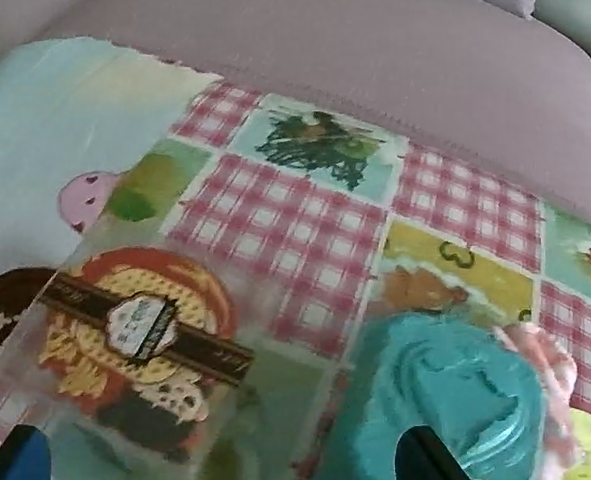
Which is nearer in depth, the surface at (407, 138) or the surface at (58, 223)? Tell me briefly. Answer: The surface at (58, 223), I think.
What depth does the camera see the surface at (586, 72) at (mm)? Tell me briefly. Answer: 667 millimetres, roughly.
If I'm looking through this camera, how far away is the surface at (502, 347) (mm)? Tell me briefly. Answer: Around 188 millimetres.
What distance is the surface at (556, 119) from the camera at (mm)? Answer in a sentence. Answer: That's 501 millimetres.
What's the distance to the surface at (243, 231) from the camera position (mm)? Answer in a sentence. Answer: I'd estimate 307 millimetres.
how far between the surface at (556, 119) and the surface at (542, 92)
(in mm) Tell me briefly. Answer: 54 millimetres
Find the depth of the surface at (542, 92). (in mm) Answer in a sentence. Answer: The camera is 534 millimetres from the surface at (542, 92).
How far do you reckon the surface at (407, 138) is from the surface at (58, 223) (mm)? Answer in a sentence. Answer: It's about 290 millimetres.
